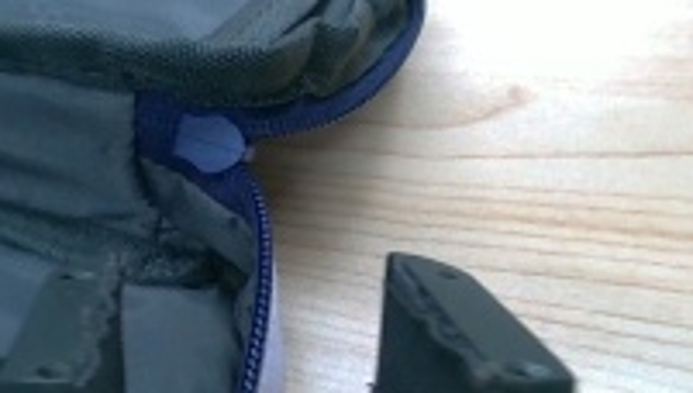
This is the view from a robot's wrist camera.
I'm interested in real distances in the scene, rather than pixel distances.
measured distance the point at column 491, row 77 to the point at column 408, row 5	3 centimetres
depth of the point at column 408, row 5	17 centimetres
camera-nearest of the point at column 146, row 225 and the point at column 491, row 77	the point at column 146, row 225
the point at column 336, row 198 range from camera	17 centimetres
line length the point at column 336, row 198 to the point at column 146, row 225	4 centimetres
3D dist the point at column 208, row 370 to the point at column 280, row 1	7 centimetres
